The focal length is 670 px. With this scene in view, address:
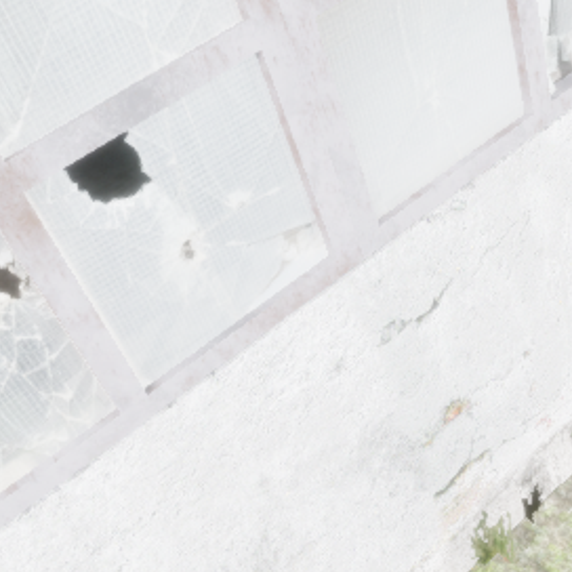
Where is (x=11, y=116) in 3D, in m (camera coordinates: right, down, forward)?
(-8.03, -4.88, 19.10)

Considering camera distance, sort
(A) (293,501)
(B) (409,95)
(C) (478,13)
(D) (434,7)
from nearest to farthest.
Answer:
(A) (293,501), (B) (409,95), (D) (434,7), (C) (478,13)

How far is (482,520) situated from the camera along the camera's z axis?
4677 mm

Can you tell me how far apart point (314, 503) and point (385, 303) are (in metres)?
1.19

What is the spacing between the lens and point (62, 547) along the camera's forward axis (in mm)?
2903

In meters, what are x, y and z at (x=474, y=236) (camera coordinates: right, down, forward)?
(1.02, -0.26, 3.92)

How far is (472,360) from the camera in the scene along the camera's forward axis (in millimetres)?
4212

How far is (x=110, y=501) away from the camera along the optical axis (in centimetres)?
299

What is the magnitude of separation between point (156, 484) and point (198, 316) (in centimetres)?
581

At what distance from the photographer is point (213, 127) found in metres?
14.2

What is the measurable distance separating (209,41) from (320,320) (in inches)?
56.0

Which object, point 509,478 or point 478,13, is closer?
point 509,478

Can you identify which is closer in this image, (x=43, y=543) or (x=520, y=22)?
(x=43, y=543)

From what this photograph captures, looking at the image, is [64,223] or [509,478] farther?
[64,223]

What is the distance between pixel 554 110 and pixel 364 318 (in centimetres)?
165

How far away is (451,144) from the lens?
10467 mm

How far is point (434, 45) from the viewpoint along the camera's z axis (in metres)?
10.2

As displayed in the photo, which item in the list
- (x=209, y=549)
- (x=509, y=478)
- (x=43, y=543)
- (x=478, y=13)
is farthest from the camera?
(x=478, y=13)

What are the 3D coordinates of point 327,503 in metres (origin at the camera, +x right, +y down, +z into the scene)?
(0.22, 1.25, 3.83)

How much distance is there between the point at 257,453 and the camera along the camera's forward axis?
3.42m

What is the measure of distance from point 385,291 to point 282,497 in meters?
1.24

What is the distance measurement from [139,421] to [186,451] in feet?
0.97

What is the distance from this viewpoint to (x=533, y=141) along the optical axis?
3.98 m
